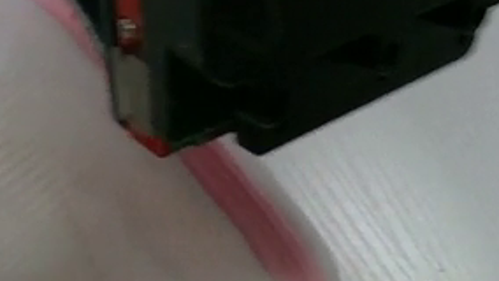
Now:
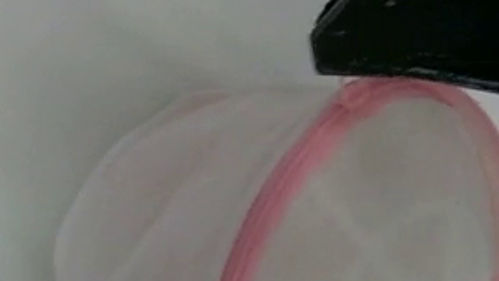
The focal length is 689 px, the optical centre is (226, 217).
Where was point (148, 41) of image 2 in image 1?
out of view
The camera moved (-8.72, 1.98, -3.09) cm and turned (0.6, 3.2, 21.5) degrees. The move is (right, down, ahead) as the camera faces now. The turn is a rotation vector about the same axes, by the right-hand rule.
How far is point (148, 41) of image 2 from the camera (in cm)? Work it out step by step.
In image 1: out of view, so can't triangulate
Depth by eye ≈ 34.8 cm
